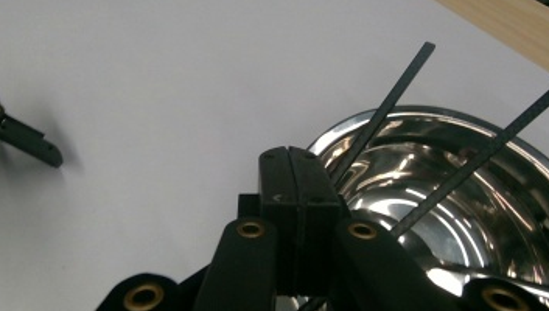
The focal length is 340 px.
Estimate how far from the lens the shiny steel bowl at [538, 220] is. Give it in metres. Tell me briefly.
In this image, the depth of the shiny steel bowl at [538, 220] is roughly 0.167 metres.
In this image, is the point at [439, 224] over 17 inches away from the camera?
No
